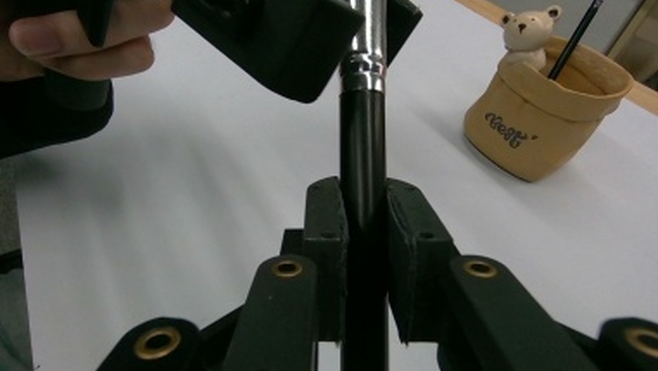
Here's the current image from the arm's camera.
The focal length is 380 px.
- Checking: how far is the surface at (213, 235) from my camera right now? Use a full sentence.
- The z-distance from the camera to the surface at (213, 235) is 8.8 inches.
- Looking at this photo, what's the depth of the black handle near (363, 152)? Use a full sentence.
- The black handle near (363, 152) is at a depth of 3.2 inches.
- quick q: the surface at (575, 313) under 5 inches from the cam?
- Nope
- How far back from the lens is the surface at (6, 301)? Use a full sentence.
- From the viewpoint of this photo, the surface at (6, 301) is 12.2 inches away.
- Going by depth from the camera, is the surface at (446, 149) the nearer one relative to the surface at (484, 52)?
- Yep
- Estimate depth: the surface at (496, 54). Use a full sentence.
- The camera's distance to the surface at (496, 54) comes out to 16.0 inches.
